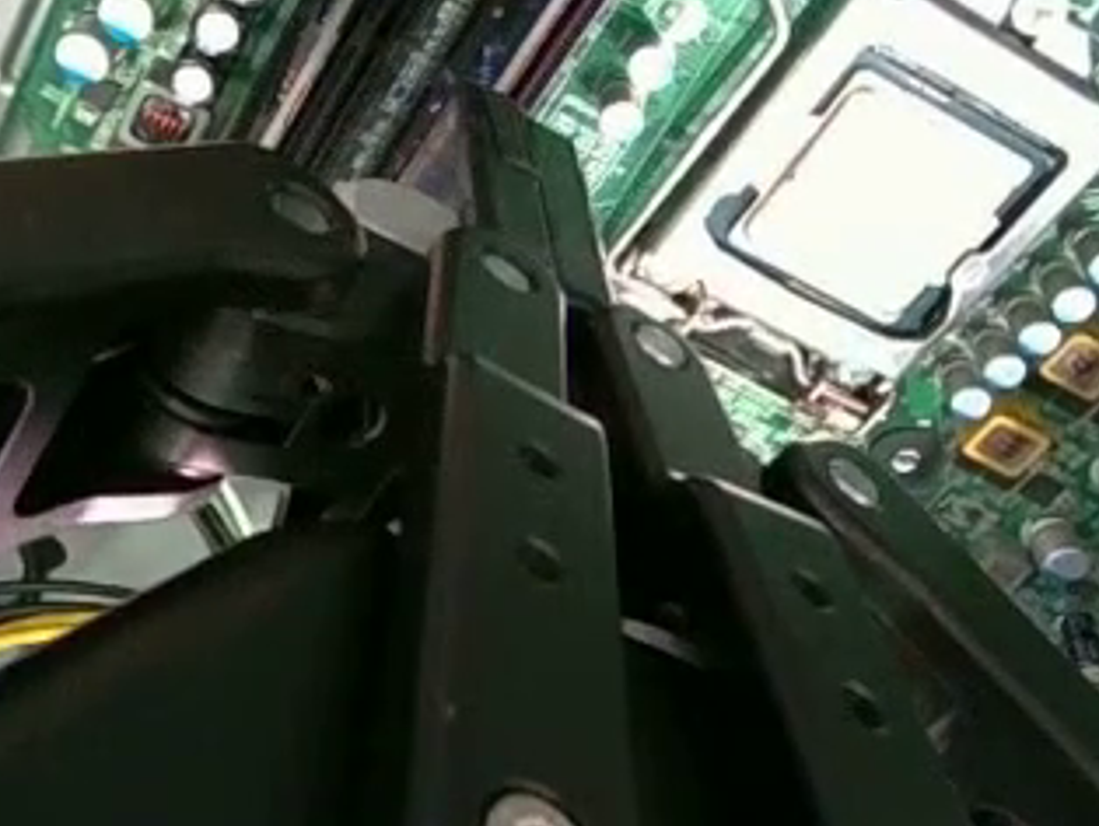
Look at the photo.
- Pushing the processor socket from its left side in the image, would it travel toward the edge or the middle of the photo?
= the edge
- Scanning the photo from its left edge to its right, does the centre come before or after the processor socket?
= before
